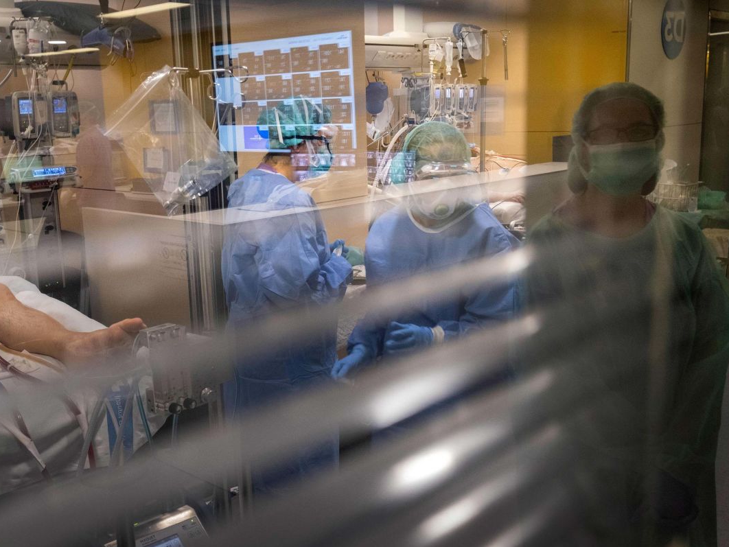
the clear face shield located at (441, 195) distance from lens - 2.631 m.
